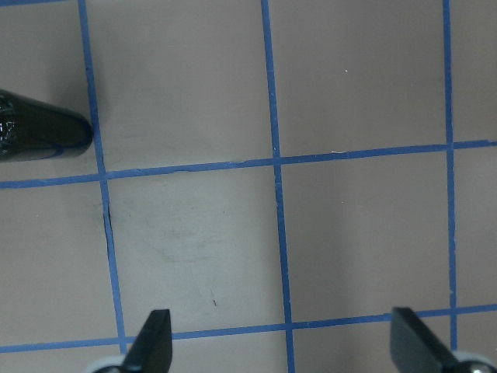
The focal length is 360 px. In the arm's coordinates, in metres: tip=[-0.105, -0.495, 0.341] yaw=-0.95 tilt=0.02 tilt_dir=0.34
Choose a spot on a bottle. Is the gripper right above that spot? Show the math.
Bottle: at (39, 130)
Going straight down, the gripper lands at: (258, 207)
Error right in the picture ≈ -0.229 m
Error up in the picture ≈ 0.100 m
Picture right, in the arm's axes = (cos(yaw), sin(yaw)) = (cos(-0.95), sin(-0.95)) = (0.582, -0.813)
Picture up, in the arm's axes = (-sin(yaw), cos(yaw)) = (0.813, 0.582)
Move = error right × picture right + error up × picture up = -0.229 × (0.582, -0.813) + 0.100 × (0.813, 0.582) = (-0.052, 0.244) m
Target = tip + move = (-0.105, -0.495) + (-0.052, 0.244) = (-0.157, -0.251) m
Length of the move = √((-0.052)² + 0.244²) = 0.249 m
Lined up (within 0.02 m)? 0.249 ≥ 0.02, so no
